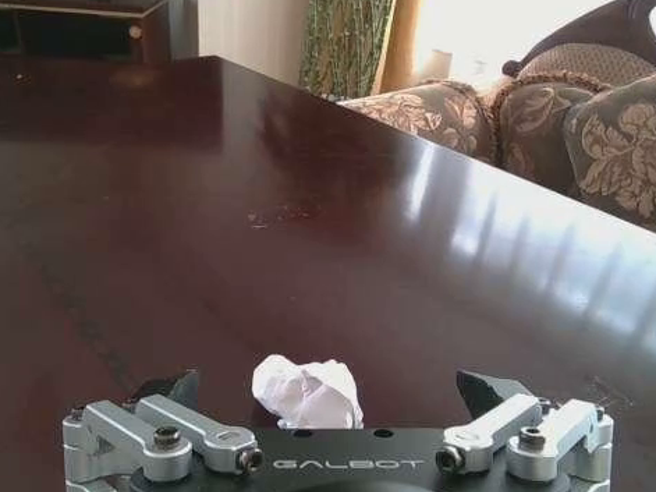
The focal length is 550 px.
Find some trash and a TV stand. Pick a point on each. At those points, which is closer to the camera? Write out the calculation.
Trash: at (307, 393), depth ≈ 22.3 cm
TV stand: at (18, 16), depth ≈ 204.7 cm
Comparison: 22.3 < 204.7
Closer: trash
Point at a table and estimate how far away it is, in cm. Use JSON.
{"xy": [144, 197], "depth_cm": 39.8}
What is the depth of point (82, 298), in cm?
29.2
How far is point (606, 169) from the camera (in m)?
1.17
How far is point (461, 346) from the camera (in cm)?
28.4
